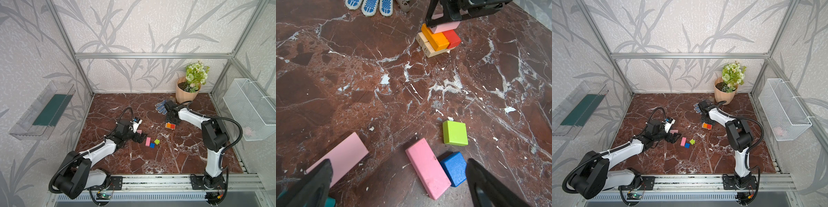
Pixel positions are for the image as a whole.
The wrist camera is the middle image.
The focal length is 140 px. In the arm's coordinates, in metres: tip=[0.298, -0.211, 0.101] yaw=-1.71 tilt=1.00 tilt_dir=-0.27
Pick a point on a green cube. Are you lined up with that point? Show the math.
Green cube: at (455, 132)
Spot straight below the gripper: (383, 168)
Gap right in the image ≈ 0.102 m
Gap up in the image ≈ 0.043 m
Image right, in the arm's axes = (cos(yaw), sin(yaw)) = (cos(-1.71), sin(-1.71)) = (-0.139, -0.990)
Image up, in the arm's axes = (-sin(yaw), cos(yaw)) = (0.990, -0.139)
Move = gap right × image right + gap up × image up = 0.102 × (-0.139, -0.990) + 0.043 × (0.990, -0.139) = (0.028, -0.107) m
Goal = tip + move = (0.298, -0.211) + (0.028, -0.107) = (0.326, -0.318) m
Distance to move = √(0.028² + (-0.107)²) = 0.111 m
Lined up (within 0.02 m)? 0.111 ≥ 0.02, so no
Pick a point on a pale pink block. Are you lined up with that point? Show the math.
Pale pink block: at (344, 156)
Spot straight below the gripper: (383, 168)
Gap right in the image ≈ -0.047 m
Gap up in the image ≈ 0.012 m
Image right, in the arm's axes = (cos(yaw), sin(yaw)) = (cos(-1.71), sin(-1.71)) = (-0.139, -0.990)
Image up, in the arm's axes = (-sin(yaw), cos(yaw)) = (0.990, -0.139)
Move = gap right × image right + gap up × image up = -0.047 × (-0.139, -0.990) + 0.012 × (0.990, -0.139) = (0.018, 0.045) m
Goal = tip + move = (0.298, -0.211) + (0.018, 0.045) = (0.316, -0.166) m
Distance to move = √(0.018² + 0.045²) = 0.048 m
Lined up (within 0.02 m)? 0.048 ≥ 0.02, so no
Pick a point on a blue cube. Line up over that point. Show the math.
Blue cube: at (454, 168)
Spot straight below the gripper: (383, 168)
Gap right in the image ≈ 0.093 m
Gap up in the image ≈ 0.000 m
Image right, in the arm's axes = (cos(yaw), sin(yaw)) = (cos(-1.71), sin(-1.71)) = (-0.139, -0.990)
Image up, in the arm's axes = (-sin(yaw), cos(yaw)) = (0.990, -0.139)
Move = gap right × image right + gap up × image up = 0.093 × (-0.139, -0.990) + 0.000 × (0.990, -0.139) = (-0.013, -0.092) m
Goal = tip + move = (0.298, -0.211) + (-0.013, -0.092) = (0.285, -0.303) m
Distance to move = √((-0.013)² + (-0.092)²) = 0.093 m
Already lined up (within 0.02 m)? 0.093 ≥ 0.02, so no
